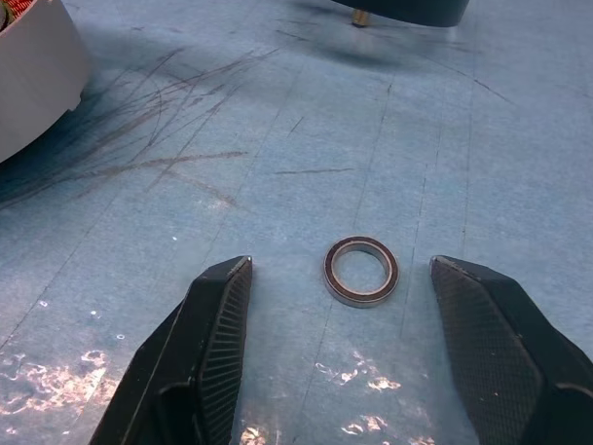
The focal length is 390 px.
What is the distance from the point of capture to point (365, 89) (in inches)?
6.09

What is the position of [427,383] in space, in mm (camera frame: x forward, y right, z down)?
(90, 31, 38)

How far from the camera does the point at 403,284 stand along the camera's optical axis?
10.5cm

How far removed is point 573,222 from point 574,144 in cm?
4.0

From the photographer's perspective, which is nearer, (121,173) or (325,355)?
(325,355)

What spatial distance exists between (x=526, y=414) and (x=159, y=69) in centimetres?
16.2

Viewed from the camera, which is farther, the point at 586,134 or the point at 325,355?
the point at 586,134

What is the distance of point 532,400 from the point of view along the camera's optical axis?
0.061m

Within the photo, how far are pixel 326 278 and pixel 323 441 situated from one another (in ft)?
0.127

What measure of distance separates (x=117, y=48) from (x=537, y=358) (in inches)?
7.18

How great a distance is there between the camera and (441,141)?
139 mm

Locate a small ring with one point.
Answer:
(362, 270)

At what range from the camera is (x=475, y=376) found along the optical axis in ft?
0.263

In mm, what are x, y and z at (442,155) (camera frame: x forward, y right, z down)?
(135, 52, -24)

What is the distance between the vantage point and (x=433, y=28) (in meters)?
0.185

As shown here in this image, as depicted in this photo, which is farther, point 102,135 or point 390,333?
point 102,135

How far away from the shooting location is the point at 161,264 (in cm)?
10.6

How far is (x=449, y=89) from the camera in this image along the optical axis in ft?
0.519
